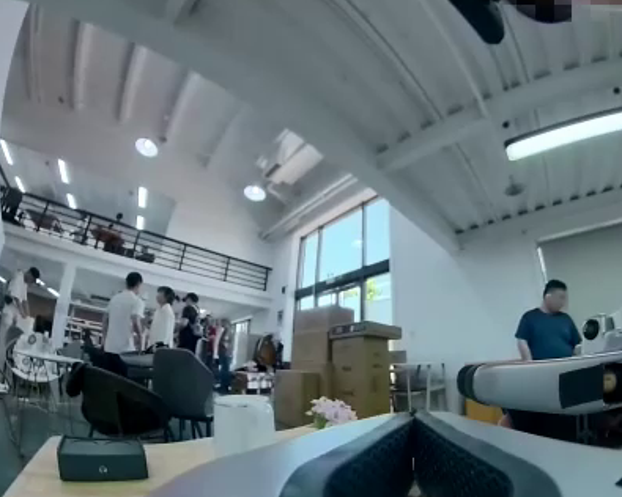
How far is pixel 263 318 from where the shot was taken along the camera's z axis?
6.714 m

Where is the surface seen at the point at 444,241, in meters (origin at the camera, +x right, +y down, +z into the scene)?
(1.853, -0.156, 3.011)

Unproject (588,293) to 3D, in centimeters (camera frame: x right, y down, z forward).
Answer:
(344.3, 40.2, 167.7)

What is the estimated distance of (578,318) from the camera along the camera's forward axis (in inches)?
66.17

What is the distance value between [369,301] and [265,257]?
3944 millimetres

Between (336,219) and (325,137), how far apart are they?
4.398 metres

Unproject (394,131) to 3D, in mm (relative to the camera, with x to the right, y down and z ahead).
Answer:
(690, -1085, 2008)

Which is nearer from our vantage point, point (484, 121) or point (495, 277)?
point (484, 121)

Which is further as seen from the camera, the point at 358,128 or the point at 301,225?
the point at 301,225

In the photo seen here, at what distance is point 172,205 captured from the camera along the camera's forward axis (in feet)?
22.513

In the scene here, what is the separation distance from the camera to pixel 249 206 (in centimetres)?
771.9

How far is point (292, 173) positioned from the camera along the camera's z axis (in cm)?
609.5

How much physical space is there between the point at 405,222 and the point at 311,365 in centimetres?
303.7

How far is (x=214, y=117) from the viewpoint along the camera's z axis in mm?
5535

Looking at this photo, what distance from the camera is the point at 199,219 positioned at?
270.51 inches

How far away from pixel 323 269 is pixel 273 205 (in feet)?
10.163

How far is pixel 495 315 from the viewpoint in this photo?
2.488 m

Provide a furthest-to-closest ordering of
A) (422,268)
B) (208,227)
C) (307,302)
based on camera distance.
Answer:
(208,227)
(307,302)
(422,268)

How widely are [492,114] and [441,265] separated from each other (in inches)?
98.24

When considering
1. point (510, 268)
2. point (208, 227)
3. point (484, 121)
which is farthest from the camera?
point (208, 227)

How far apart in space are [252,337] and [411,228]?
15.231 feet

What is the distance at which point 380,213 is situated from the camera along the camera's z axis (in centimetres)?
514.0
